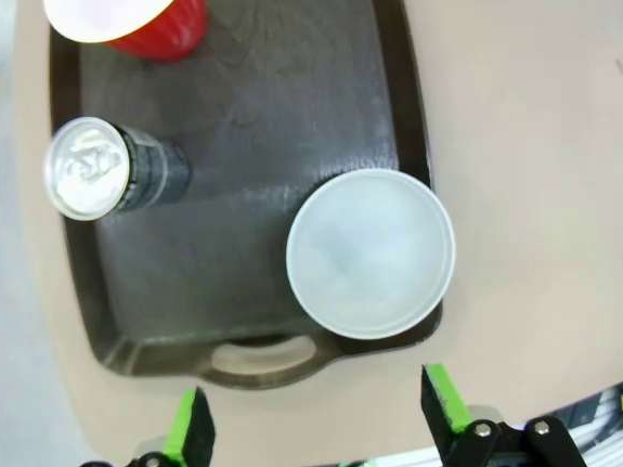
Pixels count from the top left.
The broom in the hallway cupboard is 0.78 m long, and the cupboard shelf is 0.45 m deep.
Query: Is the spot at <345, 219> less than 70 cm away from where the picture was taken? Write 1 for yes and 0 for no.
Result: 1
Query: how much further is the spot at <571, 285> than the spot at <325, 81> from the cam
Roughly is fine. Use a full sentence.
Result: The additional distance from the camera to the spot at <571, 285>, beyond the spot at <325, 81>, is 8 cm.
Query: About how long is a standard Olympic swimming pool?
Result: 50 metres
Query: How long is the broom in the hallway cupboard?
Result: 0.78 m
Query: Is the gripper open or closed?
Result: The gripper is open, with its two fingers spread wide apart.
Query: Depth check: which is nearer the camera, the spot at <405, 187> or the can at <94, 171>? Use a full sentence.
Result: Looking at the spot at <405, 187> and the can at <94, 171>, the camera sits closer to the can at <94, 171>.
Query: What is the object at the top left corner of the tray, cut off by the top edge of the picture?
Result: A red cup with a white inside
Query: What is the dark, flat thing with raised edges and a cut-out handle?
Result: It is a serving tray.
